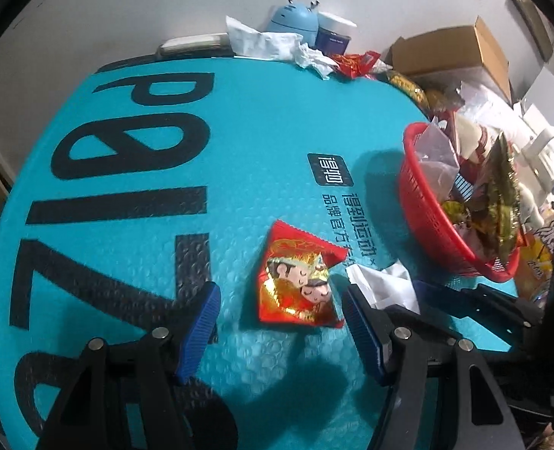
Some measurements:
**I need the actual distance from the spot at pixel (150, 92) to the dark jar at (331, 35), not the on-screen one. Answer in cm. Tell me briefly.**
Estimated: 31.8 cm.

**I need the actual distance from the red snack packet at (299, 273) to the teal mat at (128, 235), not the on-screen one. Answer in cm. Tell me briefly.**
Estimated: 11.6 cm.

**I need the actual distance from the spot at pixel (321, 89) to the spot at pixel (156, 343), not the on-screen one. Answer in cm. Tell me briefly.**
Estimated: 33.2 cm.

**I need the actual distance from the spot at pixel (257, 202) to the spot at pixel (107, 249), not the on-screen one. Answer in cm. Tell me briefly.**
Estimated: 11.4 cm.

